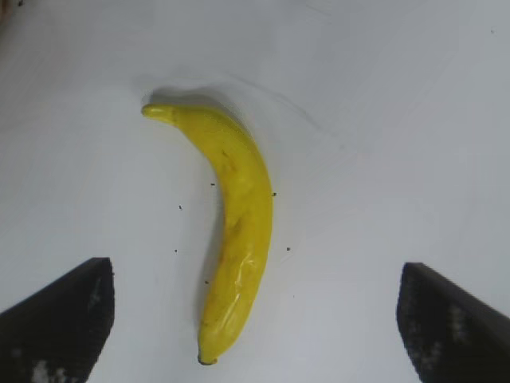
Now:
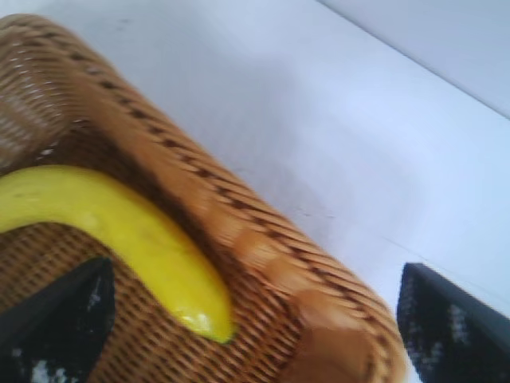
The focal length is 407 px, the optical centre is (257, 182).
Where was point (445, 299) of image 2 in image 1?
on the gripper
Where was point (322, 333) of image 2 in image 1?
out of view
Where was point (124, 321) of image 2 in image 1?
out of view
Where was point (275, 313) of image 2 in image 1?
out of view
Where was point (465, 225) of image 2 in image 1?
out of view
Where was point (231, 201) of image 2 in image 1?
out of view
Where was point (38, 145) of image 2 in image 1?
out of view
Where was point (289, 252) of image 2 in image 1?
out of view
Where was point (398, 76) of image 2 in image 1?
out of view
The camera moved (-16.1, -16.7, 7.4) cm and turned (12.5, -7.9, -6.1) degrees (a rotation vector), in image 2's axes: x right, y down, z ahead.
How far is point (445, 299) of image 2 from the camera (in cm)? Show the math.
In image 1: it moves with the camera, so can't triangulate
Depth by eye ≈ 9.7 cm
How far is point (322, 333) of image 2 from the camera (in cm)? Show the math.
In image 1: out of view, so can't triangulate
Depth by eye ≈ 25.7 cm
